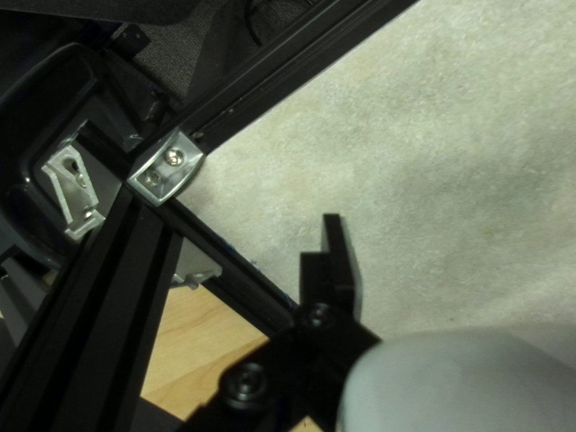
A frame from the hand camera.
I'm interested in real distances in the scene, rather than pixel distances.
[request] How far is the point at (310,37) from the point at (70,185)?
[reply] 12.2 centimeters
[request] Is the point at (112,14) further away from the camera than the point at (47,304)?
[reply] yep
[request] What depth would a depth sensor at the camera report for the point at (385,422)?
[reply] 6.8 centimeters
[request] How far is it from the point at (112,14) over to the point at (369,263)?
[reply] 26.8 centimeters
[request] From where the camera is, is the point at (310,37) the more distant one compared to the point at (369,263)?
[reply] nope
